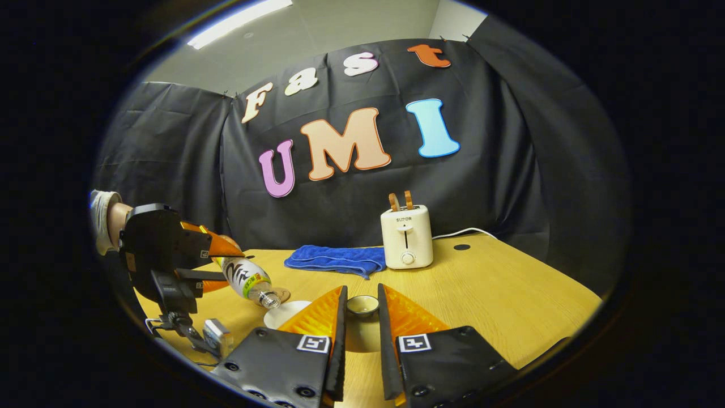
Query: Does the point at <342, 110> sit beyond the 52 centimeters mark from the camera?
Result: yep
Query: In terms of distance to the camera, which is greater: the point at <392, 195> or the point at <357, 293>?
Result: point at <392, 195>
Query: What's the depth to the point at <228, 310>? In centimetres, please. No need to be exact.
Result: 24
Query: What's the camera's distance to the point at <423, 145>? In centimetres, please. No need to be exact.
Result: 67
